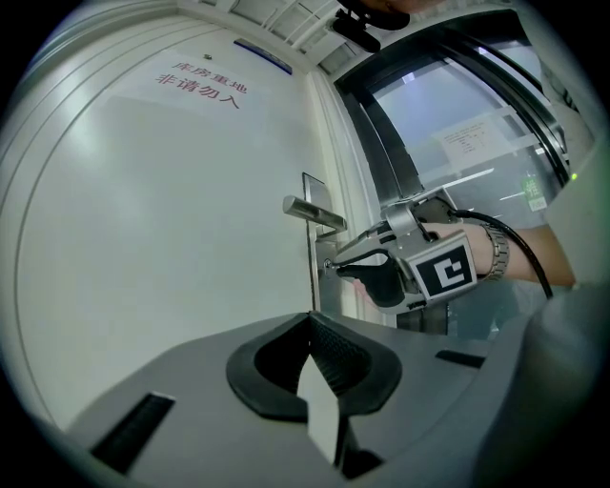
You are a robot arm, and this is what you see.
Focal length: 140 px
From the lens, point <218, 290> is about 0.15 m away.
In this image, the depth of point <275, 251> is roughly 0.21 m.
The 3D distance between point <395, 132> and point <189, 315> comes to 1.01 m.
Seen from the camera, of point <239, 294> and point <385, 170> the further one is point <385, 170>.
